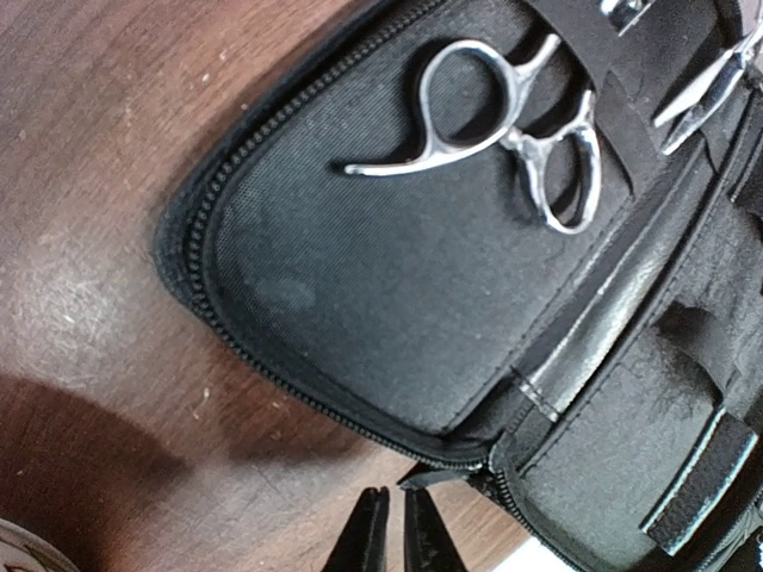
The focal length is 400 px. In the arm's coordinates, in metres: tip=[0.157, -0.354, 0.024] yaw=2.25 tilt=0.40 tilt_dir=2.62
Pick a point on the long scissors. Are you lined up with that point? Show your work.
Long scissors: pixel (515, 78)
Where the gripper would land: (372, 465)
Gap right in the image ≈ 0.032 m
Gap up in the image ≈ 0.103 m
Image right, in the arm's axes = (cos(yaw), sin(yaw)) = (cos(2.25), sin(2.25)) = (-0.628, 0.778)
Image up, in the arm's axes = (-sin(yaw), cos(yaw)) = (-0.778, -0.628)
Move = gap right * image right + gap up * image up = 0.032 * (-0.628, 0.778) + 0.103 * (-0.778, -0.628) = (-0.100, -0.040) m
Goal = tip + move = (0.157, -0.354) + (-0.100, -0.040) = (0.057, -0.394) m
Length of the move = sqrt((-0.100)^2 + (-0.040)^2) = 0.108 m
Lined up (within 0.02 m)? 0.108 >= 0.02, so no
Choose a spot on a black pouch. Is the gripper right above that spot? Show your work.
Black pouch: pixel (570, 374)
Where the gripper would land: (372, 465)
Gap right in the image ≈ 0.061 m
Gap up in the image ≈ 0.023 m
Image right, in the arm's axes = (cos(yaw), sin(yaw)) = (cos(2.25), sin(2.25)) = (-0.628, 0.778)
Image up, in the arm's axes = (-sin(yaw), cos(yaw)) = (-0.778, -0.628)
Move = gap right * image right + gap up * image up = 0.061 * (-0.628, 0.778) + 0.023 * (-0.778, -0.628) = (-0.056, 0.033) m
Goal = tip + move = (0.157, -0.354) + (-0.056, 0.033) = (0.101, -0.321) m
Length of the move = sqrt((-0.056)^2 + 0.033^2) = 0.065 m
Lined up (within 0.02 m)? 0.065 >= 0.02, so no
